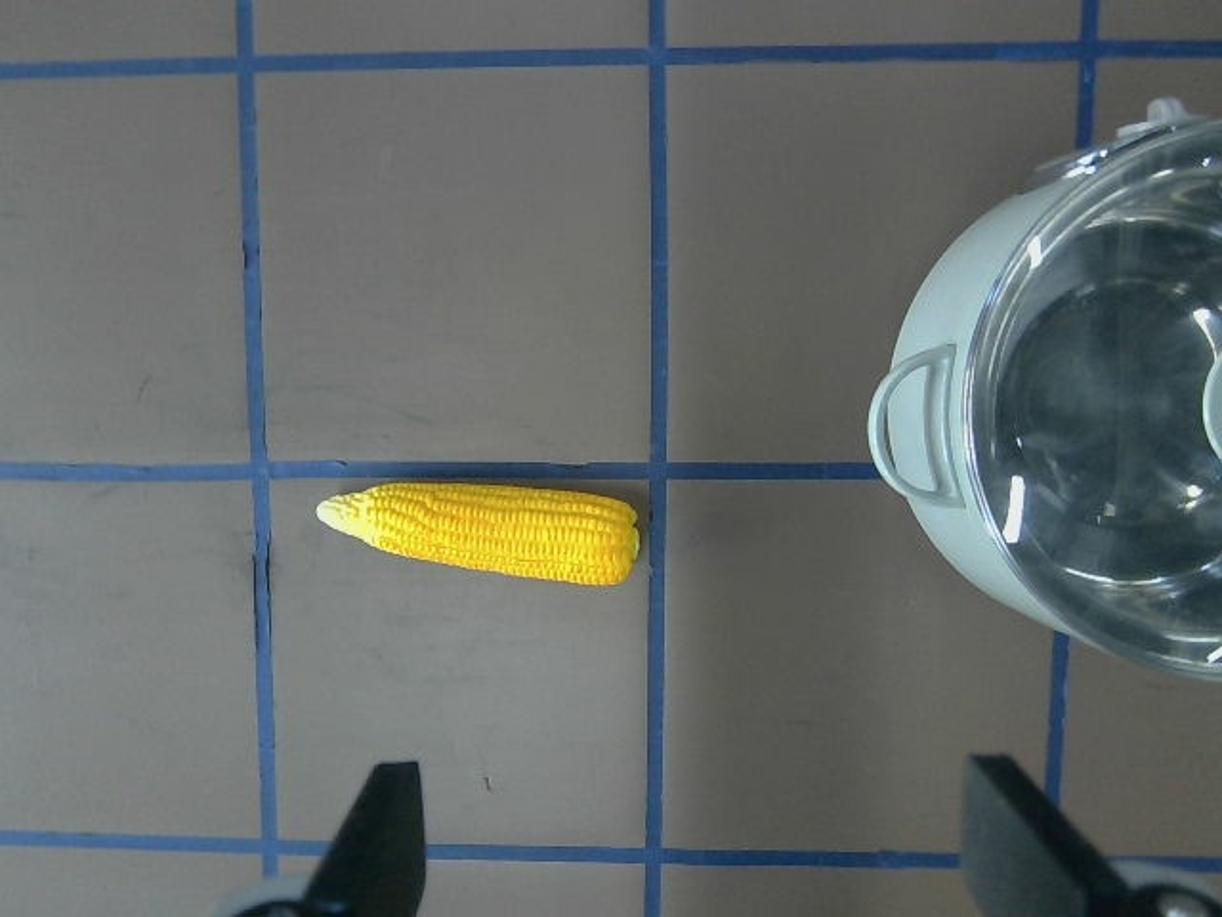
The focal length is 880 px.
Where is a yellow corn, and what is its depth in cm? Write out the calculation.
Location: (562, 535)
Opposite edges: (317, 506), (638, 545)
Size in pixels = √((638 - 317)² + (545 - 506)²) = 323 px
Real size ≈ 18.6 cm
Depth = focal length · real size / size in pixels = 880 · 18.6 / 323 = 50.7 cm
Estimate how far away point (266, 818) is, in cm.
55.2
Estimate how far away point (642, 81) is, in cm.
50.7
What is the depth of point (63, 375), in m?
0.534
